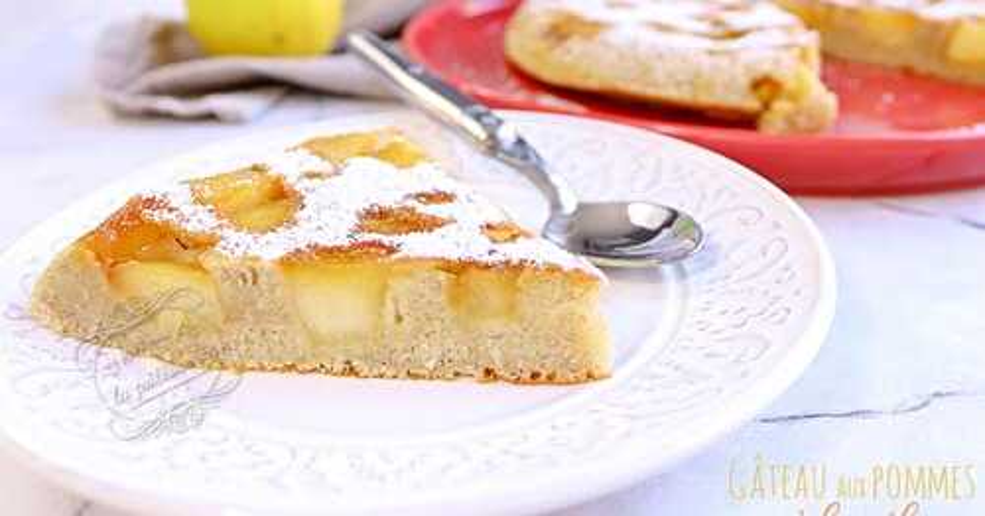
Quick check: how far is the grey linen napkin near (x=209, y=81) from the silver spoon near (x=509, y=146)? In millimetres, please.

148 mm.

